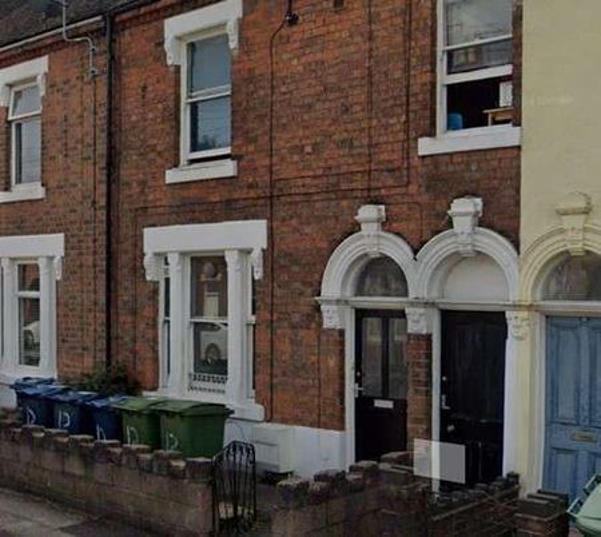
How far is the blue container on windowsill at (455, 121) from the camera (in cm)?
896.9
